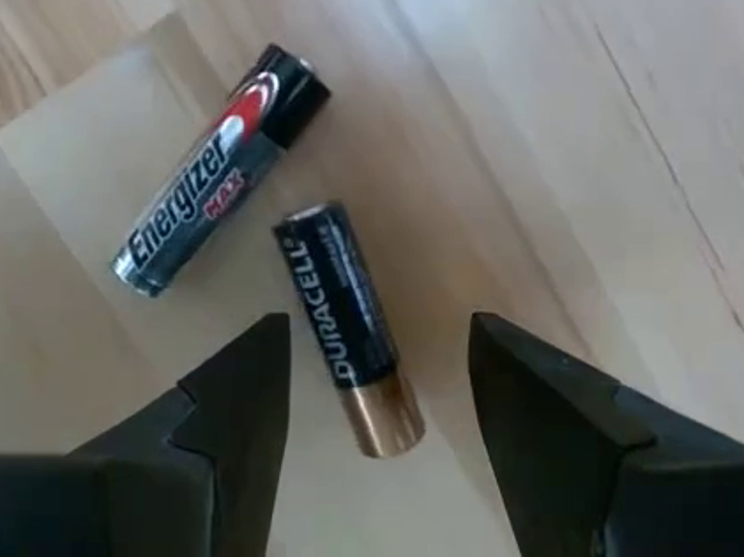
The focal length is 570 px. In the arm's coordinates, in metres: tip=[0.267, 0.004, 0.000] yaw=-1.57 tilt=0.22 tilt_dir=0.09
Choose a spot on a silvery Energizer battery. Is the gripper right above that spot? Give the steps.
Silvery Energizer battery: at (281, 94)
Where the gripper would land: (378, 339)
Error right in the picture ≈ -0.018 m
Error up in the picture ≈ 0.044 m
Picture right, in the arm's axes = (cos(yaw), sin(yaw)) = (cos(-1.57), sin(-1.57)) = (0.001, -1.000)
Picture up, in the arm's axes = (-sin(yaw), cos(yaw)) = (1.000, 0.001)
Move = error right × picture right + error up × picture up = -0.018 × (0.001, -1.000) + 0.044 × (1.000, 0.001) = (0.044, 0.018) m
Target = tip + move = (0.267, 0.004) + (0.044, 0.018) = (0.311, 0.022) m
Distance to move = √(0.044² + 0.018²) = 0.048 m
Lined up (within 0.02 m)? 0.048 ≥ 0.02, so no
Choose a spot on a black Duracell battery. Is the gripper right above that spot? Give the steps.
Black Duracell battery: at (317, 237)
Where the gripper would land: (378, 339)
Error right in the picture ≈ -0.012 m
Error up in the picture ≈ 0.020 m
Picture right, in the arm's axes = (cos(yaw), sin(yaw)) = (cos(-1.57), sin(-1.57)) = (0.001, -1.000)
Picture up, in the arm's axes = (-sin(yaw), cos(yaw)) = (1.000, 0.001)
Move = error right × picture right + error up × picture up = -0.012 × (0.001, -1.000) + 0.020 × (1.000, 0.001) = (0.020, 0.012) m
Target = tip + move = (0.267, 0.004) + (0.020, 0.012) = (0.287, 0.016) m
Distance to move = √(0.020² + 0.012²) = 0.023 m
Lined up (within 0.02 m)? 0.023 ≥ 0.02, so no
